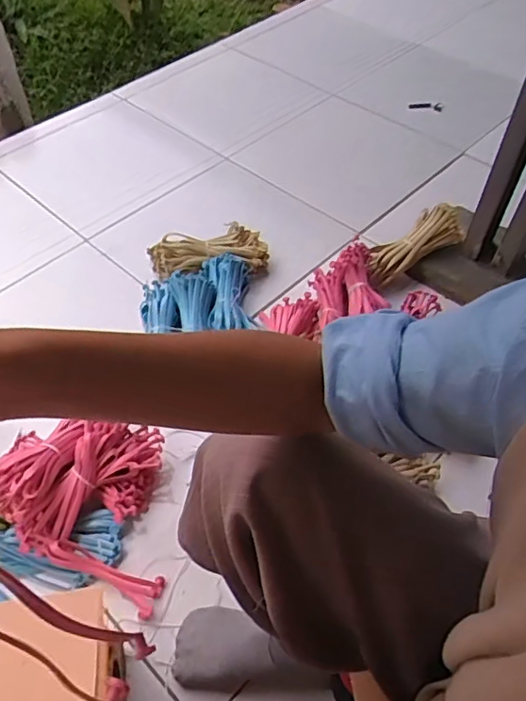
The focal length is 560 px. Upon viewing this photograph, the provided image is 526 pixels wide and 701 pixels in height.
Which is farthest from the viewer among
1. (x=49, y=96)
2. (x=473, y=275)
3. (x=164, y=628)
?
(x=49, y=96)

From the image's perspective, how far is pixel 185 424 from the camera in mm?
328

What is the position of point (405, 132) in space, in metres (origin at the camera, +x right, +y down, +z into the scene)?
(0.349, -0.534, 1.378)

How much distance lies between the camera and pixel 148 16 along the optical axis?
6.617ft

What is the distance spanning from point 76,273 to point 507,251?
800 mm

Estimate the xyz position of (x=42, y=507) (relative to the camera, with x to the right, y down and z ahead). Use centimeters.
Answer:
(-28.8, 20.5, 73.6)

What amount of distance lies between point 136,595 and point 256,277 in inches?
22.64

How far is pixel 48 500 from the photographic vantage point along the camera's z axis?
73.9 centimetres

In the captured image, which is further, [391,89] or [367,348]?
[391,89]

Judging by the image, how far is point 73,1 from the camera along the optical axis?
6.243 ft

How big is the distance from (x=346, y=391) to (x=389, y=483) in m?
0.135

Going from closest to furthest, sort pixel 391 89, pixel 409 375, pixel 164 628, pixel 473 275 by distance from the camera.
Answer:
1. pixel 409 375
2. pixel 164 628
3. pixel 473 275
4. pixel 391 89

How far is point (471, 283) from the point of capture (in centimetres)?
98.4

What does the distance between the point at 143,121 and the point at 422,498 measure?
4.153 feet

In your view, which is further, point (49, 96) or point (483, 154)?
point (49, 96)

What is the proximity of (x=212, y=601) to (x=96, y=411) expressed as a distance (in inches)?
20.13

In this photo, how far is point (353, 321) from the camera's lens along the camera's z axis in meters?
0.354

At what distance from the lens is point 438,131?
4.586 ft

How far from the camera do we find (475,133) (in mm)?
1434

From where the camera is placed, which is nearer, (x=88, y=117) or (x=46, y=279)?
(x=46, y=279)

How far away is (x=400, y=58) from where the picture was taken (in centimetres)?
137.9

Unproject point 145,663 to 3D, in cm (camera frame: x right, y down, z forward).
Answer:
(-14.1, 37.6, 67.6)

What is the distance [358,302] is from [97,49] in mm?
1570
